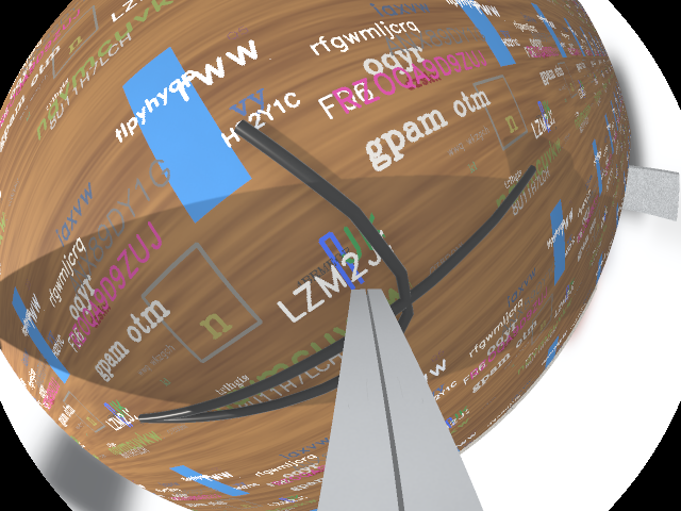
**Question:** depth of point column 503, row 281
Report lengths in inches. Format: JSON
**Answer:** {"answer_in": 5.2}

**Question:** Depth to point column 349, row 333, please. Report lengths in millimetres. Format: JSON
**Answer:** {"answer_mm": 68}

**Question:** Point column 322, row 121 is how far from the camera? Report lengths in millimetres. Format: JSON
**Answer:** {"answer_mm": 82}

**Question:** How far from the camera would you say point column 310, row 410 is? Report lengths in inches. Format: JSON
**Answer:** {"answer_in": 4.6}

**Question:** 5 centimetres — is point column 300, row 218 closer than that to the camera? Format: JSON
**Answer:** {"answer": false}

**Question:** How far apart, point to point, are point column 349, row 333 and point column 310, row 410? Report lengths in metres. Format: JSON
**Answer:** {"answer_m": 0.087}

